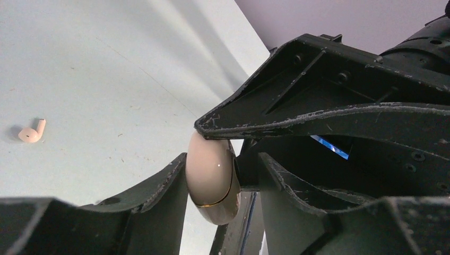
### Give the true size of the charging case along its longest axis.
Approx. 4.5 cm

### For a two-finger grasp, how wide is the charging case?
Approx. 2.5 cm

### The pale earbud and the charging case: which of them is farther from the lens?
The pale earbud

